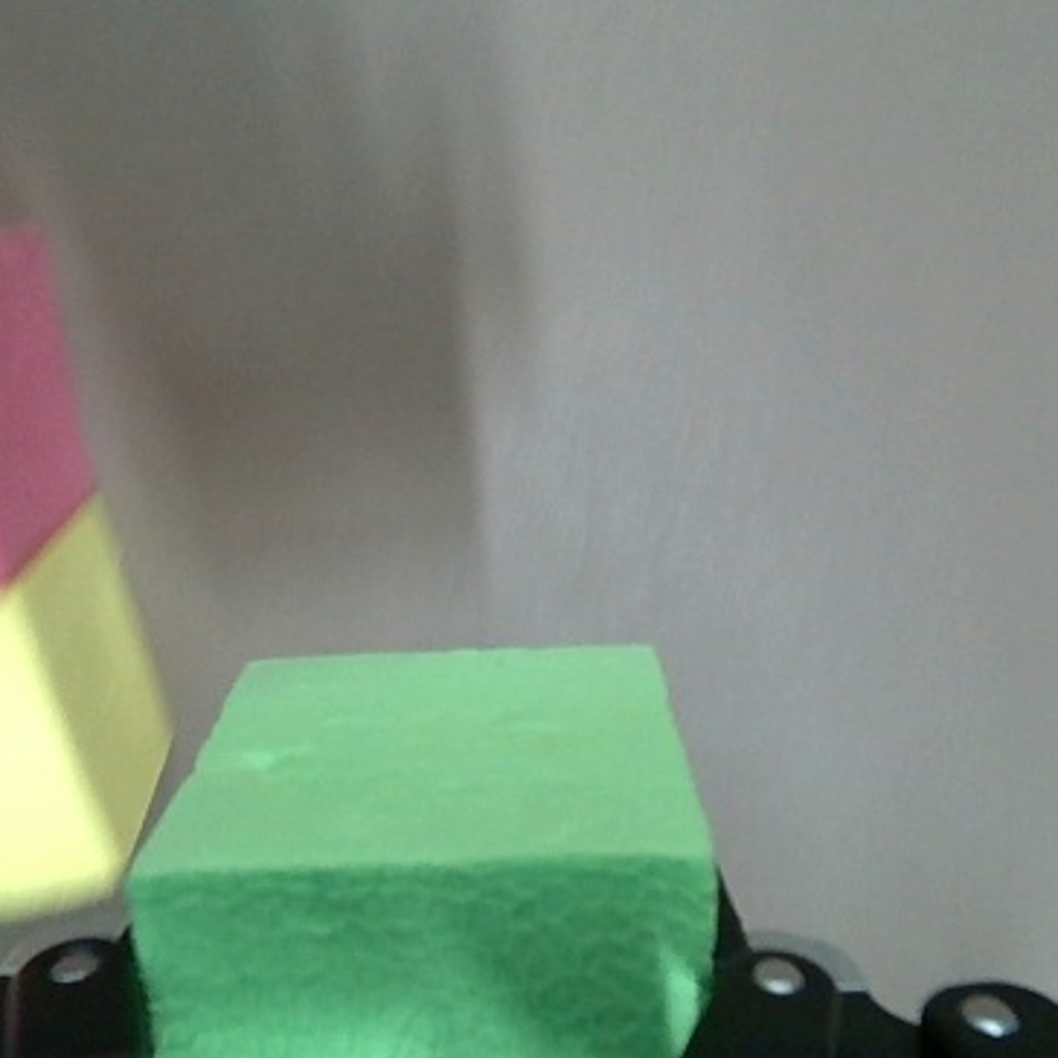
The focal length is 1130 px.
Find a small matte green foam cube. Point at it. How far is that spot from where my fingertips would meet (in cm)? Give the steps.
Where the fingertips would meet: pixel (452, 906), depth ≈ 16.4 cm
Small matte green foam cube: pixel (420, 890), depth ≈ 11.1 cm
Ahead = object depth − fingertip depth = 11.1 − 16.4 = -5.3 cm
Right of the fingertips ≈ 0.0 cm
Down from the fingertips ≈ -2.2 cm
Total distance = √(ahead² + right² + down²) = √((-5.3)² + 0.0² + (-2.2)²) = 5.7 cm
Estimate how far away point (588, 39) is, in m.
0.239
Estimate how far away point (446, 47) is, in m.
0.236
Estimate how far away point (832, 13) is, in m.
0.242
